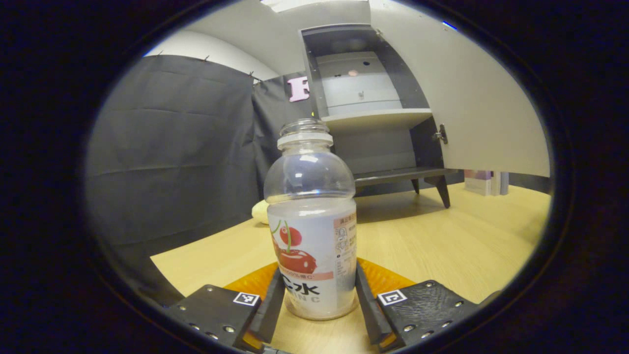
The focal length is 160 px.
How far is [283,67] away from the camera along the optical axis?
2077mm

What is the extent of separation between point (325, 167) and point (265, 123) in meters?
1.171

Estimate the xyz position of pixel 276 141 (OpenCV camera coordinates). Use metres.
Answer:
(-0.256, -0.292, 1.032)

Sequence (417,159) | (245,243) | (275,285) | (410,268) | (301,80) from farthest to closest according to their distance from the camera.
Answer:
(301,80), (417,159), (245,243), (410,268), (275,285)

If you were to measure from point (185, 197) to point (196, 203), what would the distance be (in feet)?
0.246

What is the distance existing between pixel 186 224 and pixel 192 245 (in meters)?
0.456

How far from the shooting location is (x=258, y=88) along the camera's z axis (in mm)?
1197

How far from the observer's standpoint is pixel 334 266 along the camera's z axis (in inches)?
3.37

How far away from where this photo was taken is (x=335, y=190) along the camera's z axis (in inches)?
3.72

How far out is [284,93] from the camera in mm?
1137

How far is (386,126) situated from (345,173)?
0.509 m

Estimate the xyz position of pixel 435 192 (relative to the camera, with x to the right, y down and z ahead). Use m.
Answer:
(0.517, 0.066, 0.524)

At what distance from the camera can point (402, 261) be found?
0.642 feet

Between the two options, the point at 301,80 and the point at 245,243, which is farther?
the point at 301,80

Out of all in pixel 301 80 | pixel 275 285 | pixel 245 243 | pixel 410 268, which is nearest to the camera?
pixel 275 285

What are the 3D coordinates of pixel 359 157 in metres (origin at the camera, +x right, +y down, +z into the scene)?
(0.191, -0.104, 0.638)

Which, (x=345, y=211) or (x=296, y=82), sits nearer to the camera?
(x=345, y=211)

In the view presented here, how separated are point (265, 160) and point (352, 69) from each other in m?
0.877

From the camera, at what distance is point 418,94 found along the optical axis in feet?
1.239

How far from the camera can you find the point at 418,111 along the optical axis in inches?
13.31

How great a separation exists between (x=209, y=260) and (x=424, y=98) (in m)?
0.780

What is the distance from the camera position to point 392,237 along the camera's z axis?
29.0cm

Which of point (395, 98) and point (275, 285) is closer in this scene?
point (275, 285)
